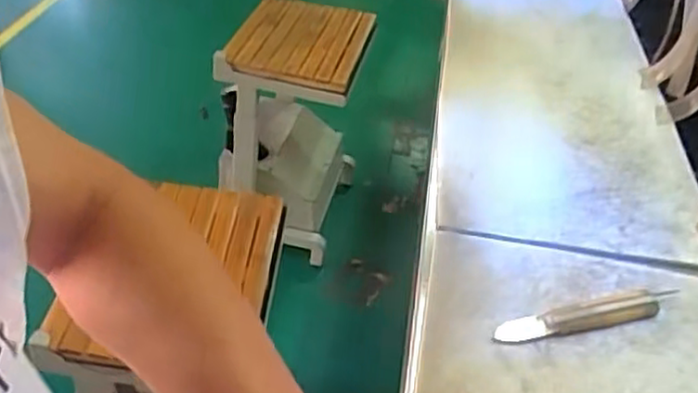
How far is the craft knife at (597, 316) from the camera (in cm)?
64.4
